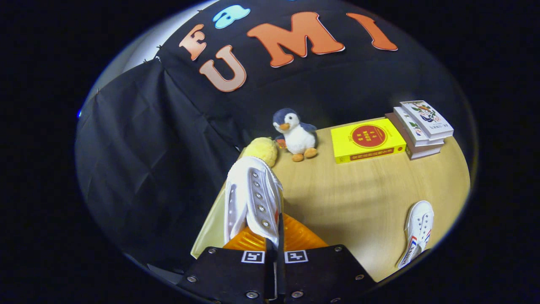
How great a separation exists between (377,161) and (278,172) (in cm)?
37.7

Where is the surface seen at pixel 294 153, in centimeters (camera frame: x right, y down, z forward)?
(8.0, -1.6, 54.6)

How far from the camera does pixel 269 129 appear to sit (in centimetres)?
87.8

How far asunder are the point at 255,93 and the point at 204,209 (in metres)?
1.064

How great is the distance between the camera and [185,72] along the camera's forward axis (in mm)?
652

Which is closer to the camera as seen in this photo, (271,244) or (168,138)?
(271,244)

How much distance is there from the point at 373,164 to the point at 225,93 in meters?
0.876

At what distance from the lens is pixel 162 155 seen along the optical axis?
0.734 meters

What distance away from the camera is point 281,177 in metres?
0.527

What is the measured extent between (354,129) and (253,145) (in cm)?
41.7

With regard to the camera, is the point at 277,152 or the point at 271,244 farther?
the point at 277,152

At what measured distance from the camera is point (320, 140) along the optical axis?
0.573m

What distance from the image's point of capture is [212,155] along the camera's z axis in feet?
3.263

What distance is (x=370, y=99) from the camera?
1.513 ft

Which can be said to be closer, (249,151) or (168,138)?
(249,151)

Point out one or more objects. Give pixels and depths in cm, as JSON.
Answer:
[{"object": "toy penguin", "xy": [295, 133], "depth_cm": 49.5}, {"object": "wooden table", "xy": [358, 198], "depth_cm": 31.5}, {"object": "storage box", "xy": [212, 229], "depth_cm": 28.8}]

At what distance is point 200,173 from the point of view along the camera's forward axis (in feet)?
3.371

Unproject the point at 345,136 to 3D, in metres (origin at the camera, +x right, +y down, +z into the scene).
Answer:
(0.270, -0.092, 0.468)
